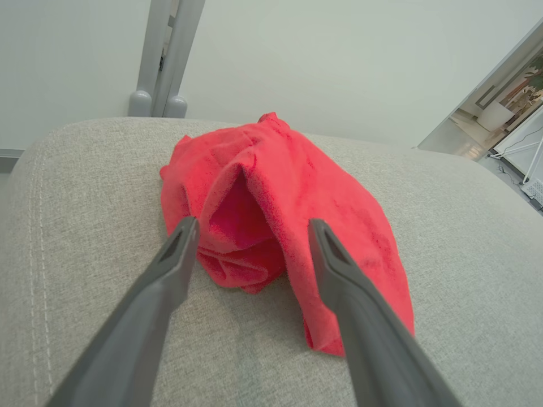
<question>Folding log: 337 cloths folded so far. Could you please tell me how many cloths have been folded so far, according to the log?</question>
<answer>The log says 337 cloths have been folded so far.</answer>
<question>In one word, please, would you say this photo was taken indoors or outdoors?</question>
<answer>Indoors</answer>
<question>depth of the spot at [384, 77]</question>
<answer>about 773 mm</answer>
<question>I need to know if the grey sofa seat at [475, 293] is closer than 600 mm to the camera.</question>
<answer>yes</answer>
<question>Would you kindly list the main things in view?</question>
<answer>Red cloth, grey padded surface, gripper fingers, pale panel, grey posts</answer>
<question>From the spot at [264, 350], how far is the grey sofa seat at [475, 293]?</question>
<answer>about 255 mm</answer>
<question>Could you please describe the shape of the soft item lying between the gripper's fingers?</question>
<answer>It is an irregular, crumpled heap with folds and a flap hanging down to one side.</answer>
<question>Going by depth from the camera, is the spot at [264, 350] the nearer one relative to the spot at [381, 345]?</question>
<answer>no</answer>
